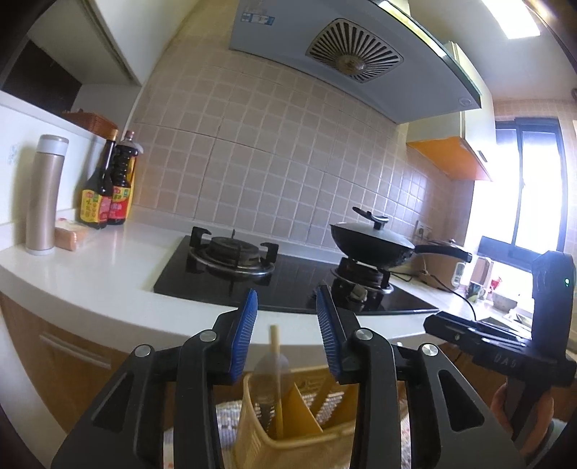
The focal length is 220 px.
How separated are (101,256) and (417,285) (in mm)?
1107

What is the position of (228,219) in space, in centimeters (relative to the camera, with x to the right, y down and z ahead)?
(-22.1, -7.3, 79.6)

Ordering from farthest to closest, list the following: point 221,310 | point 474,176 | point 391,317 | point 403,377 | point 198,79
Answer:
point 474,176
point 198,79
point 391,317
point 221,310
point 403,377

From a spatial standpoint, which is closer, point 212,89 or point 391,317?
point 391,317

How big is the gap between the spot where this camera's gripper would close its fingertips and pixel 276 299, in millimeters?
269

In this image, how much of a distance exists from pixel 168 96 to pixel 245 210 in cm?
55.5

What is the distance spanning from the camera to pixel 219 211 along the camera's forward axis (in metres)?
0.78

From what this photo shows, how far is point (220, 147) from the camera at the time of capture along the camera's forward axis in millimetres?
730

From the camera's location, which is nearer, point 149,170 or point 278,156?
point 149,170

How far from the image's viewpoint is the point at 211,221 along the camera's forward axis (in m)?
0.78

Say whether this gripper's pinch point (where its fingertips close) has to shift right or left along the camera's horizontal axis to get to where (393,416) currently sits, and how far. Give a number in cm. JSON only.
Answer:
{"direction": "right", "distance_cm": 3.0}

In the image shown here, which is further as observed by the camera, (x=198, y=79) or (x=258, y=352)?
(x=198, y=79)

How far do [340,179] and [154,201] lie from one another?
2.468ft

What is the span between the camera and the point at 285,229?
34.44 inches

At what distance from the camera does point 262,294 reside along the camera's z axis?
39.7 centimetres

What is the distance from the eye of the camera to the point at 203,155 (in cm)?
71.7

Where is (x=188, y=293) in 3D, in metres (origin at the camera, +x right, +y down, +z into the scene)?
(-0.154, 0.083, 0.311)

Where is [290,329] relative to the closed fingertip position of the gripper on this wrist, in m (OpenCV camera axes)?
(0.003, 0.095, 0.171)

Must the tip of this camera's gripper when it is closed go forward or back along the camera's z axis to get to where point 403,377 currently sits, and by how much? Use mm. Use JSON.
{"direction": "back", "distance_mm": 66}

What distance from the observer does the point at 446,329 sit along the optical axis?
14.6cm

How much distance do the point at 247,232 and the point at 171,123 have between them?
51.5cm

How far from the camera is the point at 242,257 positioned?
512mm

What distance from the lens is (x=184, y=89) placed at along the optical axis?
24.76 inches

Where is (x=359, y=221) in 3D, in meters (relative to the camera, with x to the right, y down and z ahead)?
(0.324, -0.082, 0.978)

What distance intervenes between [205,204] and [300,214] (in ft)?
1.23

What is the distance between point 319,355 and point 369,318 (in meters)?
0.17

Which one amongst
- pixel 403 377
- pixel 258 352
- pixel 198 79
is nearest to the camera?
pixel 403 377
